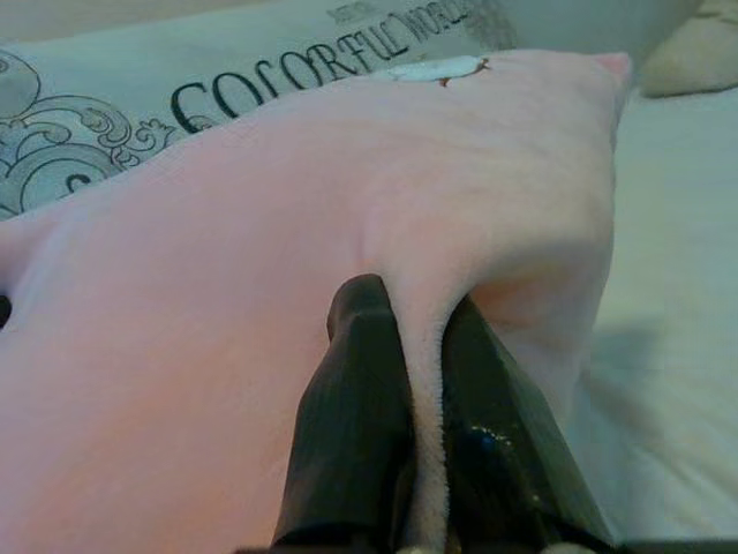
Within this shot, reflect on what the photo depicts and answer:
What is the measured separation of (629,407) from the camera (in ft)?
1.063

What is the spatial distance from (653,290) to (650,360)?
9.7cm

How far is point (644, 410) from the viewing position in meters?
0.318

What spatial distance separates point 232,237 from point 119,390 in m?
0.048

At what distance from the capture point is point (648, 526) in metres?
0.256

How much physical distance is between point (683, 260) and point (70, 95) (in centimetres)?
56.5

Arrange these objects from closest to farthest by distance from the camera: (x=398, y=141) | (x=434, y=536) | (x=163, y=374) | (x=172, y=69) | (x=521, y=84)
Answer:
(x=434, y=536)
(x=163, y=374)
(x=398, y=141)
(x=521, y=84)
(x=172, y=69)

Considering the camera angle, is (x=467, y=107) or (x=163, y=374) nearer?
(x=163, y=374)

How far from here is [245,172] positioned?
0.144m

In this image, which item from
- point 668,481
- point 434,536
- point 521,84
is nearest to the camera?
point 434,536

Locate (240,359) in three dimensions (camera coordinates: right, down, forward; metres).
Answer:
(-0.028, 0.019, 0.100)

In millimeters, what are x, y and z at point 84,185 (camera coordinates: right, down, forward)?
(-222, -69, 362)

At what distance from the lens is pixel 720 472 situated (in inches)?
10.52

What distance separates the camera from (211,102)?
45.0 cm

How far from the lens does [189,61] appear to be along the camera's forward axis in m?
0.450

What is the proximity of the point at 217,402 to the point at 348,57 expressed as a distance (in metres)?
0.584

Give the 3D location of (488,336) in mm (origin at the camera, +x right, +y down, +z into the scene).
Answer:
(17, 9, 68)

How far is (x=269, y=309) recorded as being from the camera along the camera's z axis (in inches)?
4.31

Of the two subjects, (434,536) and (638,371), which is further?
(638,371)

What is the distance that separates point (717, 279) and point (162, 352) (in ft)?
1.518

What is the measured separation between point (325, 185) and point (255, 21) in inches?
18.71

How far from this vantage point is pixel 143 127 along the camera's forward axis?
404mm

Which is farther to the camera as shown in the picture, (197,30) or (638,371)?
(197,30)
